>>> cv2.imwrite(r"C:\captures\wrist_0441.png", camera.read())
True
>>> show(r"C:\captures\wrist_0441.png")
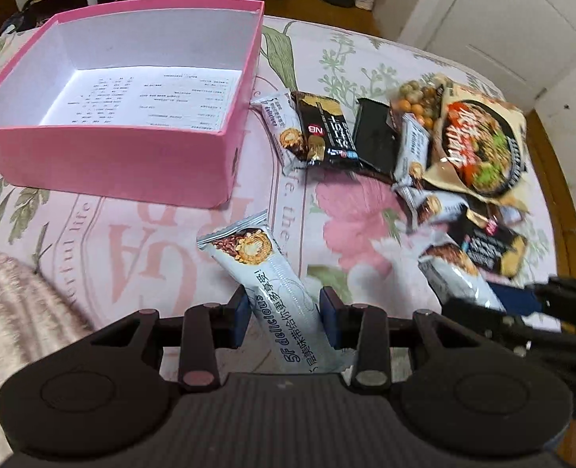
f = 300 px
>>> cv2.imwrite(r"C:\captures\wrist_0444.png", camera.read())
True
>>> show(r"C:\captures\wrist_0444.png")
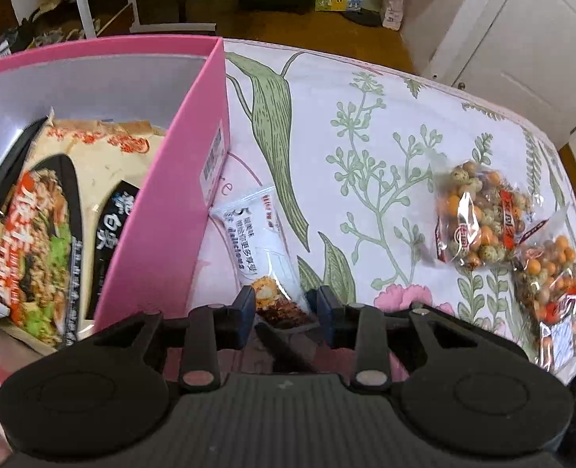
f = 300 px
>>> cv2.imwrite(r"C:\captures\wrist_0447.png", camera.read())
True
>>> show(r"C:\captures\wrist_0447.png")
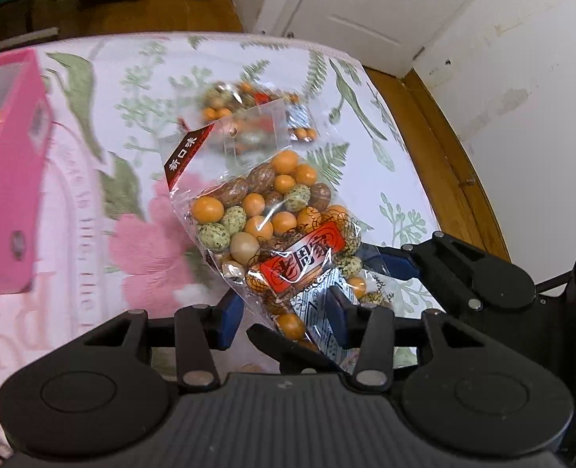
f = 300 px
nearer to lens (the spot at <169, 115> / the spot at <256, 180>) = the spot at <256, 180>
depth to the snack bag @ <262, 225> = 6 in
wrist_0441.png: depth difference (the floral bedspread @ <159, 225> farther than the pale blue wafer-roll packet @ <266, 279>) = 4 in
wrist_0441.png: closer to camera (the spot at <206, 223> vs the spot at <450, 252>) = the spot at <450, 252>
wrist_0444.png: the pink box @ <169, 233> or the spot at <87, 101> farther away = the spot at <87, 101>
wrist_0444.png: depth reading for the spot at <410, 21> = 43 in
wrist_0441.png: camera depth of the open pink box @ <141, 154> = 7 in
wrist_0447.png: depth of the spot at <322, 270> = 6 in
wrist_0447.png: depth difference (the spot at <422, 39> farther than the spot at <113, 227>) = 41 in
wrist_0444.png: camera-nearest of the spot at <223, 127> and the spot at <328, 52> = the spot at <223, 127>
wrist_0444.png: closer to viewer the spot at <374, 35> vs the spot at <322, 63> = the spot at <322, 63>
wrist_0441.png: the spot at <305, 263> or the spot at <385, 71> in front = the spot at <305, 263>
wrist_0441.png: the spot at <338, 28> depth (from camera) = 17 in
